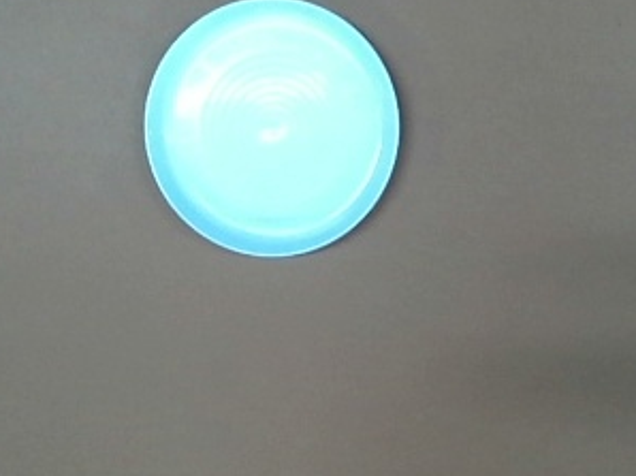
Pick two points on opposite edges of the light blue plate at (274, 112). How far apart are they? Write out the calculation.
Actual size ≈ 18.5 cm
Opposite edges: (146, 127), (398, 127)
Size in pixels = 398 − 146 = 252 px
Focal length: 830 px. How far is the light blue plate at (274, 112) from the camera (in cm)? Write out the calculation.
Distance from the camera = focal length × actual size ÷ size in pixels = 830 × 18.5 ÷ 252 = 60.9 cm
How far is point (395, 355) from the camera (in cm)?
63.0
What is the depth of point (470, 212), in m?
0.612
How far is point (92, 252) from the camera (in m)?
0.636
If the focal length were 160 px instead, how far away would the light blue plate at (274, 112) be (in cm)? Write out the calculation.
Distance from the camera = focal length × actual size ÷ size in pixels = 160 × 18.5 ÷ 252 = 11.7 cm
